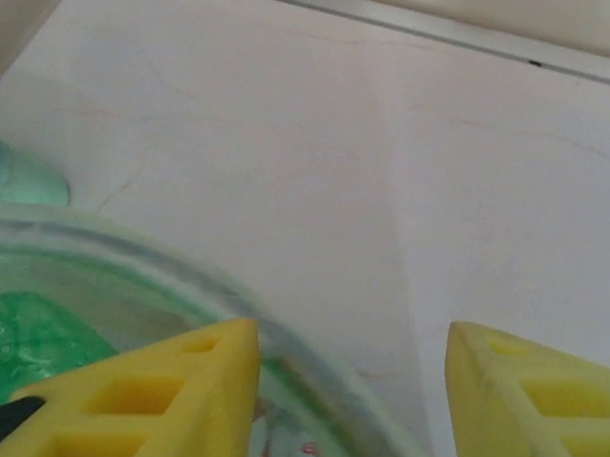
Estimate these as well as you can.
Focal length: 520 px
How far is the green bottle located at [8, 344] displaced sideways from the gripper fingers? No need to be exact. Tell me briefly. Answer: Probably 10 centimetres to the left.
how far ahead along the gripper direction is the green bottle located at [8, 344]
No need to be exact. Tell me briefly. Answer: 4 centimetres from the fingertips.
